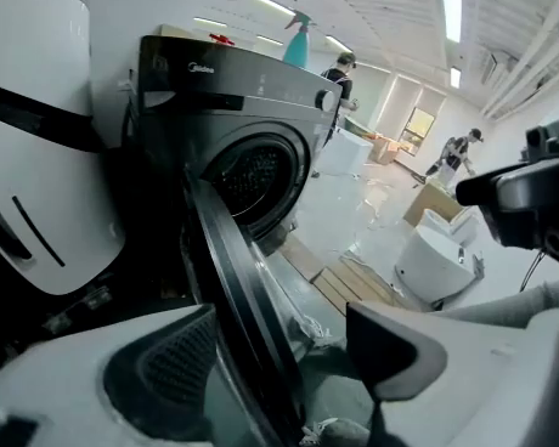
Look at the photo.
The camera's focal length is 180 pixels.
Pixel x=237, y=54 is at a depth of 26 cm.
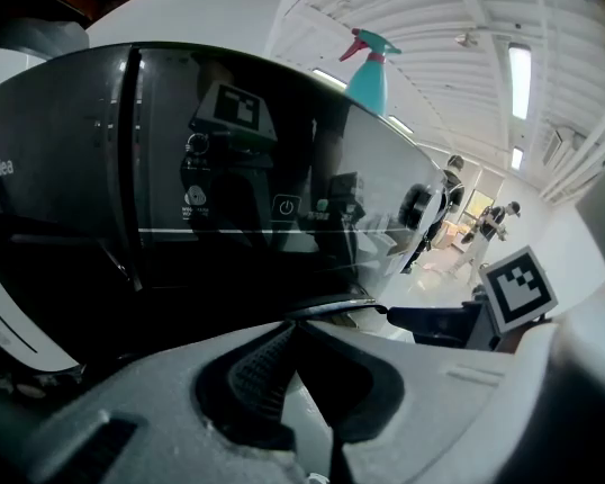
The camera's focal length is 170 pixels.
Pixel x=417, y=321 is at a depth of 17 cm.
